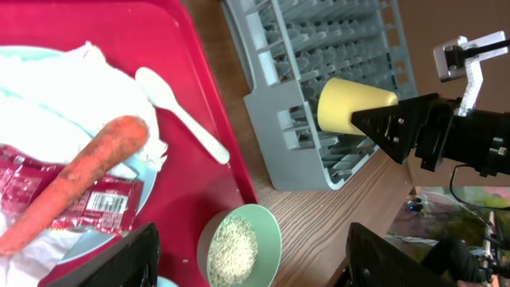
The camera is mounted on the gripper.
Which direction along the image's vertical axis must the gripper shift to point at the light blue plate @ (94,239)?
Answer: Down
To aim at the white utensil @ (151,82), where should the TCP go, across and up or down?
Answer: 4.6 inches to the left / 0.3 inches up
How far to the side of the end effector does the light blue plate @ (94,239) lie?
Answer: 5.8 inches to the left
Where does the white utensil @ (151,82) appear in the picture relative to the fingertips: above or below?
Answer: Above
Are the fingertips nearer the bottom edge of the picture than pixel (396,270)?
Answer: No
